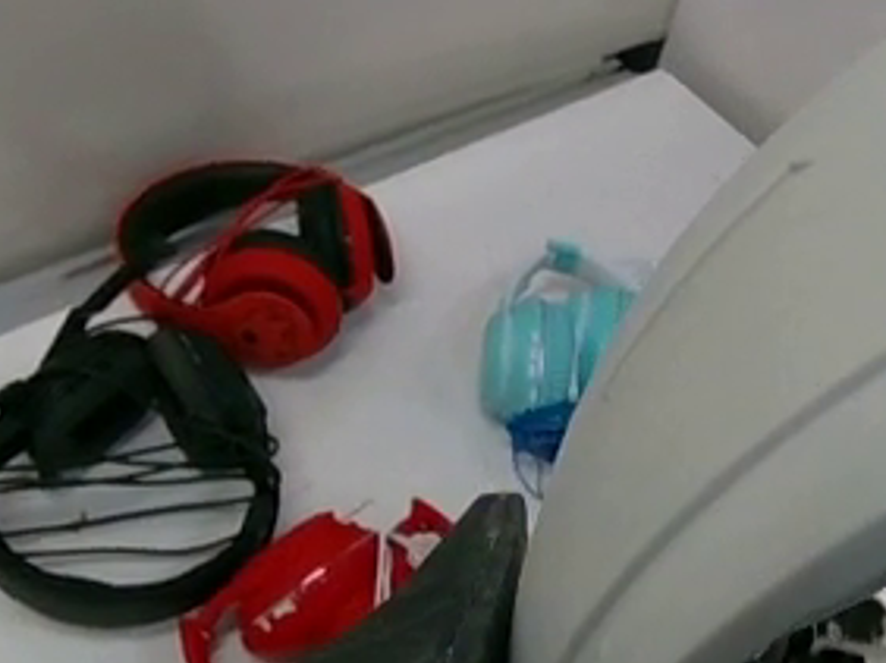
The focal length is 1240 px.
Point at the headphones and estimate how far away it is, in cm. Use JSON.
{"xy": [265, 293], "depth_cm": 74.5}
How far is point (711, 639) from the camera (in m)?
0.075
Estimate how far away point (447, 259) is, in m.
0.903
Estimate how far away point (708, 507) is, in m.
0.076
